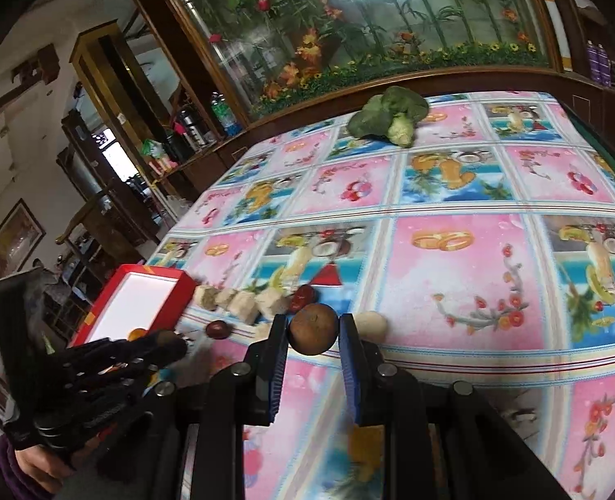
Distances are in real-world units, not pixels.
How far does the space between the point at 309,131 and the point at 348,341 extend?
53.9cm

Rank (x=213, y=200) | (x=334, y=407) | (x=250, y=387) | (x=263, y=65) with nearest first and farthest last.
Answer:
(x=250, y=387)
(x=334, y=407)
(x=213, y=200)
(x=263, y=65)

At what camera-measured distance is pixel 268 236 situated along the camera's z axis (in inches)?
12.09

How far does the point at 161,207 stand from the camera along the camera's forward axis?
205.3 centimetres

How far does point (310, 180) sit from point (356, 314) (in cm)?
25.2

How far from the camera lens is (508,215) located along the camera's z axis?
17.1 cm

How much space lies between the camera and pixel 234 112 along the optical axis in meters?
1.328

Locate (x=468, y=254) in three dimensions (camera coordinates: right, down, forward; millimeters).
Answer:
(125, 2, 168)

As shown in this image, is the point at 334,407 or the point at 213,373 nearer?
the point at 334,407

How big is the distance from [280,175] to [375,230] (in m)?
0.272

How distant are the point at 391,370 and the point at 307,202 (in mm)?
274

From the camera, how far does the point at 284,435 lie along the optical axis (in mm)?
131

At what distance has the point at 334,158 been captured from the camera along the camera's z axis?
0.402 meters

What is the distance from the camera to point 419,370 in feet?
0.424

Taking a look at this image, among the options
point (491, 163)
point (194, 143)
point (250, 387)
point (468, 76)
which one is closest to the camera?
point (250, 387)

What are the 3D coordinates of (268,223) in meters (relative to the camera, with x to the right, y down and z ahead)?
(-0.051, -0.036, 0.332)

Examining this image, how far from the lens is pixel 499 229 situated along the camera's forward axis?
0.167 metres

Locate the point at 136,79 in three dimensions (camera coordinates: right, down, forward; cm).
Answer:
(-152.4, -153.4, 147.3)

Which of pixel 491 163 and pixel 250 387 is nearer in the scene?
pixel 250 387

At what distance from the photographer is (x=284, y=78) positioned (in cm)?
113.6

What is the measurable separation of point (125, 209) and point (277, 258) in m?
3.823

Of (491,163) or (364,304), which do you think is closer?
(364,304)

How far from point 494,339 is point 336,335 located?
0.104 metres
